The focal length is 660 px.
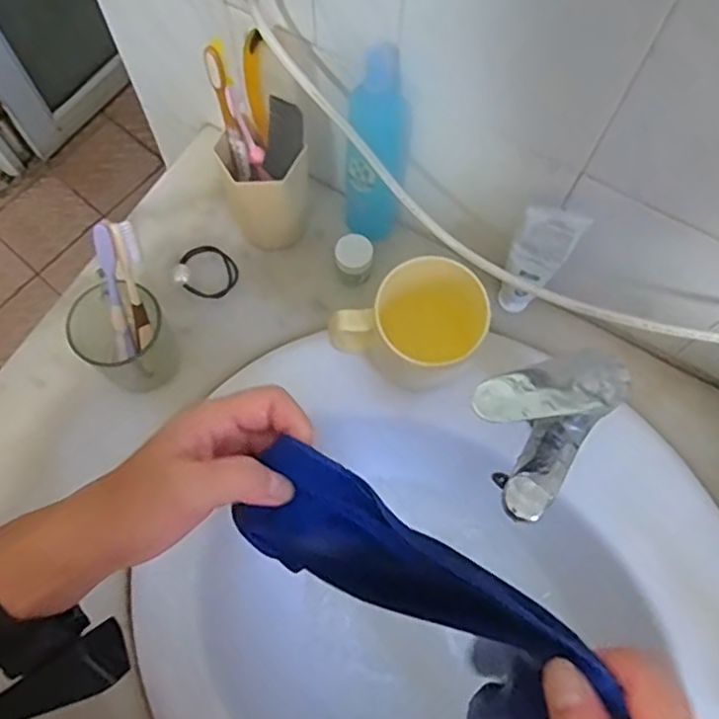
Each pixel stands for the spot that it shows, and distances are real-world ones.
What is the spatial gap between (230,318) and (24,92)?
3.832 ft

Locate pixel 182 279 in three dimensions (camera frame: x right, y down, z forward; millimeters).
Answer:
(-163, -73, 611)

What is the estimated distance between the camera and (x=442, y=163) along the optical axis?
0.532 m

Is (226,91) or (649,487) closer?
(226,91)

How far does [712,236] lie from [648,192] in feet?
0.177

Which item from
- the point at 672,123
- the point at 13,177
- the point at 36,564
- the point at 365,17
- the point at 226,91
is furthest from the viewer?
the point at 13,177

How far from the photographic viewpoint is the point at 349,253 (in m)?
0.601

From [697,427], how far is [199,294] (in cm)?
46.7

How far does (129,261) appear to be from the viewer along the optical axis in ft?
1.677

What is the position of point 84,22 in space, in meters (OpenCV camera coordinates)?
(-0.598, -0.733, 1.444)

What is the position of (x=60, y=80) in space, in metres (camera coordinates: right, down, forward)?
(-0.673, -0.628, 1.497)

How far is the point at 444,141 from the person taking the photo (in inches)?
20.31

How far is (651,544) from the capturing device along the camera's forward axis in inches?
23.87

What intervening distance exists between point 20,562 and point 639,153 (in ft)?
1.415

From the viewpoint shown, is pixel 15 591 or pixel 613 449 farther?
pixel 613 449

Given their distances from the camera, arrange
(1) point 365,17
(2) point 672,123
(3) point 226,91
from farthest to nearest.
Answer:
1. (3) point 226,91
2. (1) point 365,17
3. (2) point 672,123

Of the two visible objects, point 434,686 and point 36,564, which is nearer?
point 36,564

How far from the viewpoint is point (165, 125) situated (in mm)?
701

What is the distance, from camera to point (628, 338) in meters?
0.602

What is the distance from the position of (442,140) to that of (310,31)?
12.9 cm

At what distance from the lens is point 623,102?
0.403 m

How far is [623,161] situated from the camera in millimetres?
447

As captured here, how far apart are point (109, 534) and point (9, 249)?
4.578 ft
